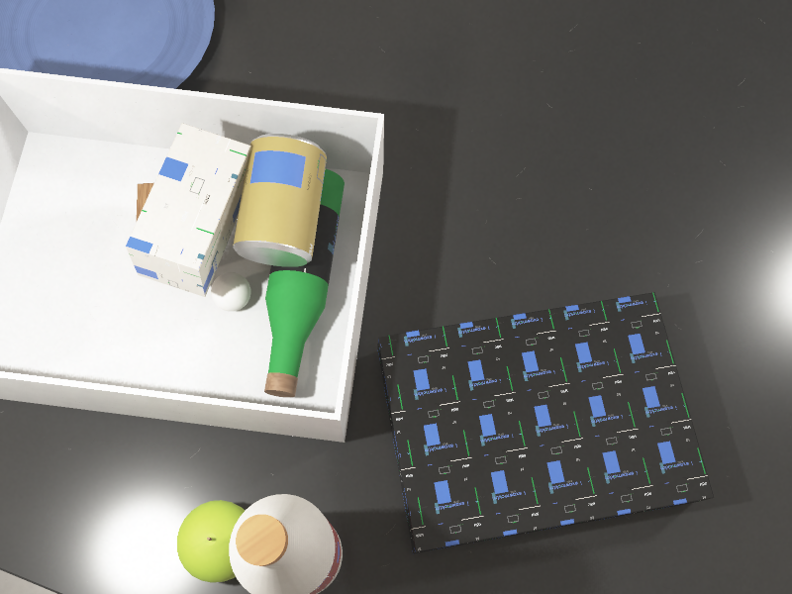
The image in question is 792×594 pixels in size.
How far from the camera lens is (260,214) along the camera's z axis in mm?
752

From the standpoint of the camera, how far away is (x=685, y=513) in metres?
0.808

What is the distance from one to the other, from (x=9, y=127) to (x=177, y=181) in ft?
0.841

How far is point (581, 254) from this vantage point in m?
0.892

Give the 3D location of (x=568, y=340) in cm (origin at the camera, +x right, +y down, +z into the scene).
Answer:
(16.7, 4.2, 80.5)

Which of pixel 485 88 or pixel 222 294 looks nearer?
pixel 222 294

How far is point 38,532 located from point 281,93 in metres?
0.524

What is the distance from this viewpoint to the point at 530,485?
760mm

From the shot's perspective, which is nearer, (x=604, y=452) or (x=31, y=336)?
(x=604, y=452)

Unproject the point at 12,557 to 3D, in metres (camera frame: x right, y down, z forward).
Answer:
(-0.359, 0.244, 0.780)

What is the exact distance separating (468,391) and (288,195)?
0.813ft

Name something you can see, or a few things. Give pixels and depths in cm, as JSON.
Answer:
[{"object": "bottle", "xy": [301, 295], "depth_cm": 80.6}, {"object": "can", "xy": [280, 201], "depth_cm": 75.3}]

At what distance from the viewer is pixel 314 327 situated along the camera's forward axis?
85.6 cm

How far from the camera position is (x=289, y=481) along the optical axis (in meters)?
0.809

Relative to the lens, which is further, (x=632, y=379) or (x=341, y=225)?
(x=341, y=225)

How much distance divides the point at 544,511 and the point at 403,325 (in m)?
0.234

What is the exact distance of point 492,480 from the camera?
0.761m

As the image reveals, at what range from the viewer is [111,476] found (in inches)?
31.74
